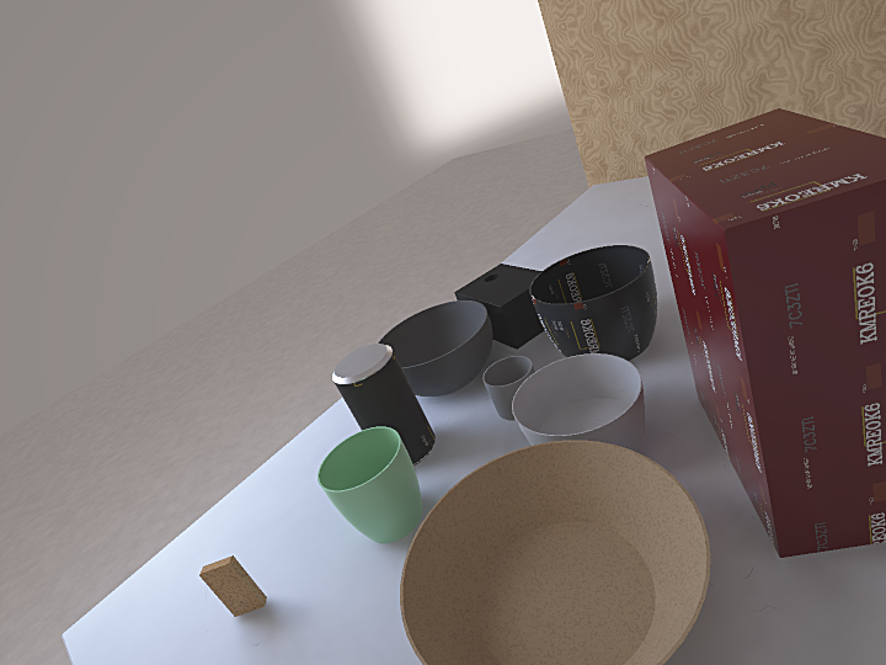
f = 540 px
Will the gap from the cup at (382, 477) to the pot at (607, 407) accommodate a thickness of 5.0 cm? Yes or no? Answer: Yes.
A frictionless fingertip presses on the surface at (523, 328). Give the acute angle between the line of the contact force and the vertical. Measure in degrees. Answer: 90
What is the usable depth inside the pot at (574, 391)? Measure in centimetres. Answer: 4.7
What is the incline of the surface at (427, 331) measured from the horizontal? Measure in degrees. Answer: 72
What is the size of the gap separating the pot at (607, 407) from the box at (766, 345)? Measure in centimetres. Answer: 4.3
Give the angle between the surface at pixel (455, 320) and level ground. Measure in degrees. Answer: 75
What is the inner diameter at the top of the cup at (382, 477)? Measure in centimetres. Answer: 7.7
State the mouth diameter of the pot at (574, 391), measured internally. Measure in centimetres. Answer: 11.3
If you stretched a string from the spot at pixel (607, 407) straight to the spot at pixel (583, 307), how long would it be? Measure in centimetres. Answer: 9.9
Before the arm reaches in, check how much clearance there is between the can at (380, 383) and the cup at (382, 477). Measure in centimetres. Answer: 2.2
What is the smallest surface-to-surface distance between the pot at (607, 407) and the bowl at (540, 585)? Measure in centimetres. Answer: 0.6
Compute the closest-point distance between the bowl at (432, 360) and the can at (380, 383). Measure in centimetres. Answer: 2.9
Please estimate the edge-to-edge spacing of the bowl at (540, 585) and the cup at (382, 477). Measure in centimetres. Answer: 4.8
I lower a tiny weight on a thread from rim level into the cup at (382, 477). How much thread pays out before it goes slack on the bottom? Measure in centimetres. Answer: 7.0
